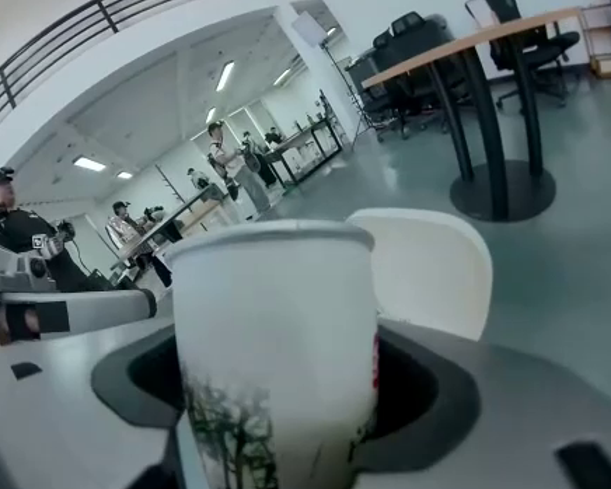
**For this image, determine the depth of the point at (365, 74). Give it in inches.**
84.9 inches

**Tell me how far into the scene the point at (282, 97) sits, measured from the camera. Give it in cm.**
524.1 centimeters

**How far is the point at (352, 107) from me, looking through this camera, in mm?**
2740 millimeters

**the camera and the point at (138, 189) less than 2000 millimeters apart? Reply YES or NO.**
NO

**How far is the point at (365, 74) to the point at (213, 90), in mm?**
3769 millimeters

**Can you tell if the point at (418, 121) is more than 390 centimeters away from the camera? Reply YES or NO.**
NO

